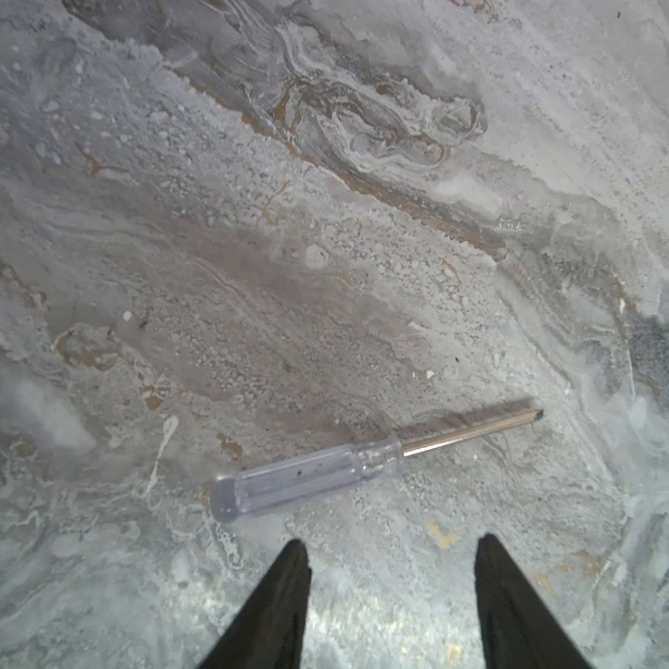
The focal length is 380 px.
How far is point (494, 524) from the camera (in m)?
0.173
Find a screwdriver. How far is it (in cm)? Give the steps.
Location: (274, 486)
Edges: (209, 504), (542, 411)
Size in pixels = sqrt((542 - 209)**2 + (504 - 411)**2) = 346 px
Physical size ~ 14.8 cm
Distance = focal length * physical size / size in pixels = 380 * 14.8 / 346 = 16.3 cm
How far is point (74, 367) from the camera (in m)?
0.142
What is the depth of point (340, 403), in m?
0.163
